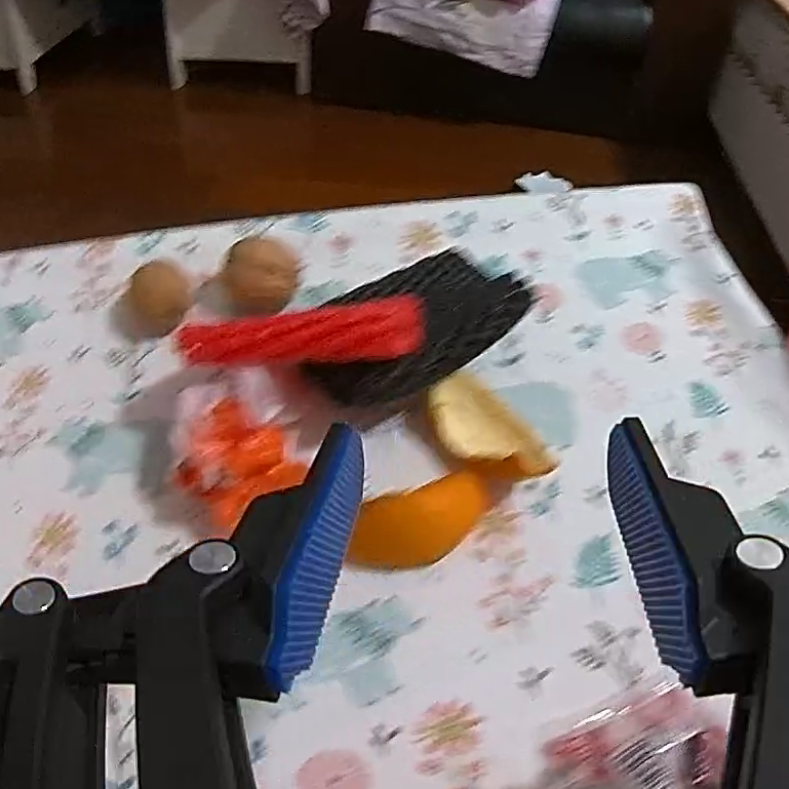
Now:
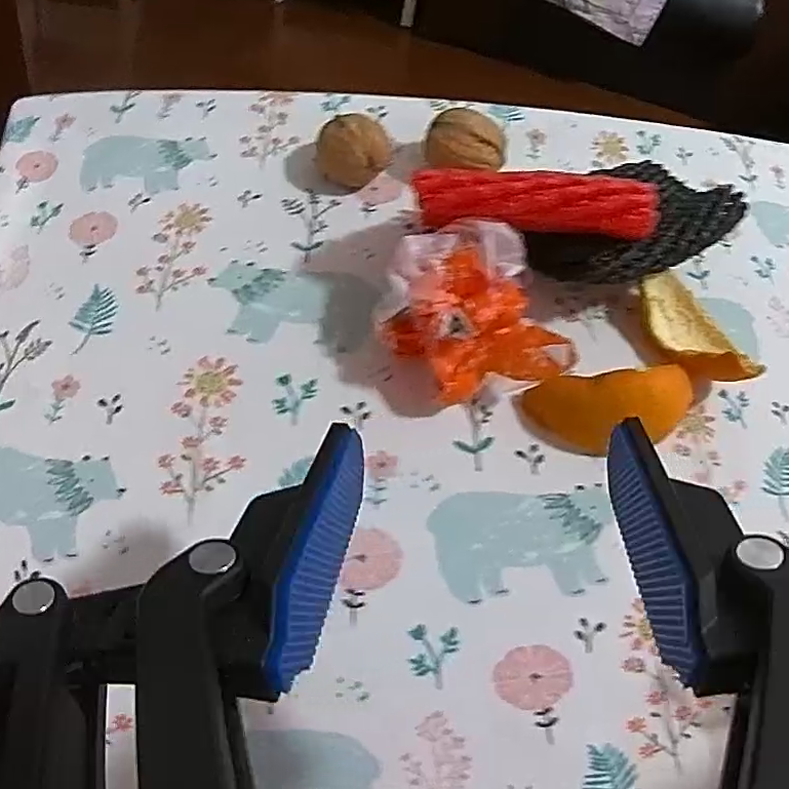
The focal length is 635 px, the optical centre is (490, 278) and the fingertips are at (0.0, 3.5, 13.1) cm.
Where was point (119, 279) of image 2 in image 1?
out of view
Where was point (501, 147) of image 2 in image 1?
[293, 270]
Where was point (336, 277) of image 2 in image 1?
[149, 425]
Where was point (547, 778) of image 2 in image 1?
out of view
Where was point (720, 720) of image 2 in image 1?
out of view
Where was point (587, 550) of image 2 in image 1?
[380, 662]
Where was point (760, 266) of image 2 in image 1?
[584, 335]
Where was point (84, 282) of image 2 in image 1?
out of view
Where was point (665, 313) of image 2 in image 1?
[458, 416]
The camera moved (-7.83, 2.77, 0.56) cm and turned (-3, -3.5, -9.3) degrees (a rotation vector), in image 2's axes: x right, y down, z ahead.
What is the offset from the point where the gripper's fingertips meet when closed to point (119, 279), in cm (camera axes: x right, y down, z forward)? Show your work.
Match in image 1: out of view, so can't triangulate
Depth: about 22.1 cm
Right of the camera: about -14.7 cm
Down from the camera: about 0.0 cm
Offset = (right, down, depth) - fingertips = (-14.7, 0.0, 22.1) - (0.0, 3.5, 13.1) = (-14.7, -3.5, 9.0) cm
Between the fingers? no
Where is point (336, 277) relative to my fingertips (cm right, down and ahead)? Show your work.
Match in image 1: (149, 425)
Lens distortion: too large to triangulate
Depth: about 24.7 cm
Right of the camera = (x - centre x) * depth / focal length = (336 - 490) * 24.7 / 635 = -6.0 cm
Down from the camera = (y - centre y) * depth / focal length = (277 - 278) * 24.7 / 635 = 0.0 cm
Offset = (right, down, depth) - fingertips = (-6.0, 0.0, 24.7) - (0.0, 3.5, 13.1) = (-6.0, -3.5, 11.6) cm
Between the fingers? no
